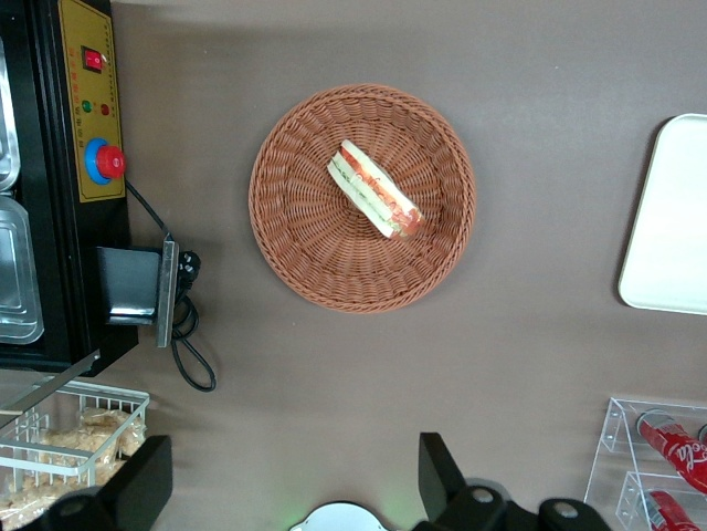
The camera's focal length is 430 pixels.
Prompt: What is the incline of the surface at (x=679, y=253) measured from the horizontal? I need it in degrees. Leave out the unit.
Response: 1

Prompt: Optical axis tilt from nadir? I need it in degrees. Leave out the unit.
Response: 14

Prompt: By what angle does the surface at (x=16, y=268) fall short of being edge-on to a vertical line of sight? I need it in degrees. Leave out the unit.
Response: 81

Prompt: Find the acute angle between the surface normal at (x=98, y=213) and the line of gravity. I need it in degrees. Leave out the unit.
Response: 87

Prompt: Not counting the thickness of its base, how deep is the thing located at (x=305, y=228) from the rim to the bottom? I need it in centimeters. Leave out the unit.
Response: 4.4

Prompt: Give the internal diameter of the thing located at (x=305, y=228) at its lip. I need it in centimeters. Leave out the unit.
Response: 27.4

